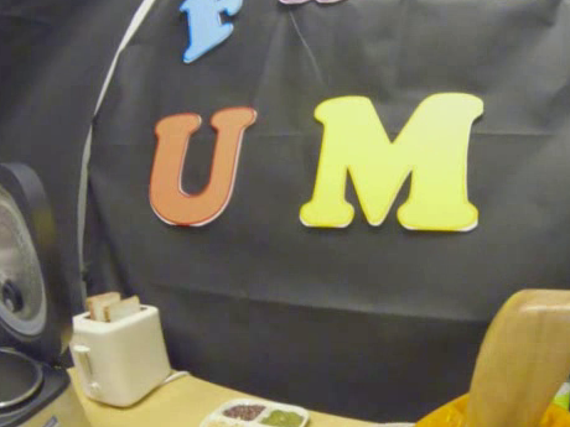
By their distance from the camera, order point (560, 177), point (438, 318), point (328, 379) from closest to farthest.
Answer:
point (560, 177)
point (438, 318)
point (328, 379)

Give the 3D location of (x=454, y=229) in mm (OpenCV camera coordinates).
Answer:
(300, 32, 662)

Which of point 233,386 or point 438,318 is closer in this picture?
point 438,318

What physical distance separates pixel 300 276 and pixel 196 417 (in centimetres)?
37.8

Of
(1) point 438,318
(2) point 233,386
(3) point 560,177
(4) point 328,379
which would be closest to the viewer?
(3) point 560,177

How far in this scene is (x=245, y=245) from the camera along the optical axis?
0.867m

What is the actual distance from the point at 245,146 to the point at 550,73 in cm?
67.1

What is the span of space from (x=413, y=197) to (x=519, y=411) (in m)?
0.668

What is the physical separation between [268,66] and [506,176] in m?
0.638

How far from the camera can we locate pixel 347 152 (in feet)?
2.593

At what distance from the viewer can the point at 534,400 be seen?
7.2cm

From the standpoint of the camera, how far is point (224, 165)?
929mm

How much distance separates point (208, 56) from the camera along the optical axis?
1.026 meters

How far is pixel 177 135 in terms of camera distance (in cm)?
101.0

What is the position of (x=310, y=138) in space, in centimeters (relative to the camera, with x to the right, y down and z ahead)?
(4.6, -17.9, 84.5)

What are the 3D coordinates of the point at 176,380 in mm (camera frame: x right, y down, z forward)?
(-276, 372, 778)

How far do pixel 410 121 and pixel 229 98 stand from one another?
0.469 meters

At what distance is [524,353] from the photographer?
0.075 metres

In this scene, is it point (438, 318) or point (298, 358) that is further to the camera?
point (298, 358)

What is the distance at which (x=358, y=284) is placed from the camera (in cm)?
74.0

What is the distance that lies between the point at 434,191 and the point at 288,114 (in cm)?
39.1

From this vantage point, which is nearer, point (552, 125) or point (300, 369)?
point (552, 125)

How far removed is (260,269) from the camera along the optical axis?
0.842m
